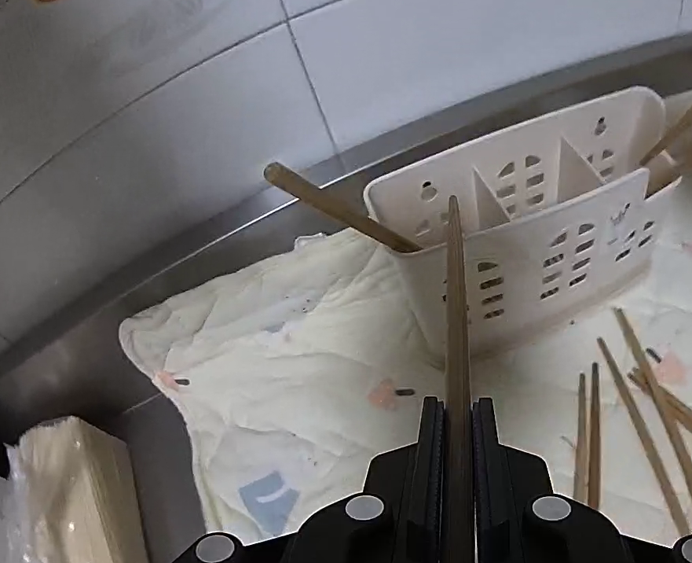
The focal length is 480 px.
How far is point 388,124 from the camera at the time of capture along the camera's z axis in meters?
0.334

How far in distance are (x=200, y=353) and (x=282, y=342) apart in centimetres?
6.6

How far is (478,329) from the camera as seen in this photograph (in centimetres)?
30.5

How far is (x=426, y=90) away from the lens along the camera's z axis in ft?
1.052

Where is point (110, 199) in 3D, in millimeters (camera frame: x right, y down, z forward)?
(-165, -55, 303)

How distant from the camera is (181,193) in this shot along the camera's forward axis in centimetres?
32.3

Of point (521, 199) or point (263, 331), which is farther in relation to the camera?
point (263, 331)

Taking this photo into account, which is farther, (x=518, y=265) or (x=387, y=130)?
(x=387, y=130)

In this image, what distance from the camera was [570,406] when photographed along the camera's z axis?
0.972 ft

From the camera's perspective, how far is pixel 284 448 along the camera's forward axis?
1.110 ft

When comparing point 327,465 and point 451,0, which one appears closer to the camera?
point 451,0

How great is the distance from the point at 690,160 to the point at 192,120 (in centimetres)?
30.7

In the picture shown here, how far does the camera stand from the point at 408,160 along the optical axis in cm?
32.7

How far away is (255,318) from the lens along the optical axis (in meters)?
0.357

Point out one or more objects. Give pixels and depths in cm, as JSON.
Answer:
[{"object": "chopstick", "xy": [455, 333], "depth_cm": 14.5}]

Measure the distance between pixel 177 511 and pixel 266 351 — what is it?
15.9 cm

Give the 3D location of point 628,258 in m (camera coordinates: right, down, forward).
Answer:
(0.196, -0.017, 0.297)

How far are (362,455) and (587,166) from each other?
0.803 feet
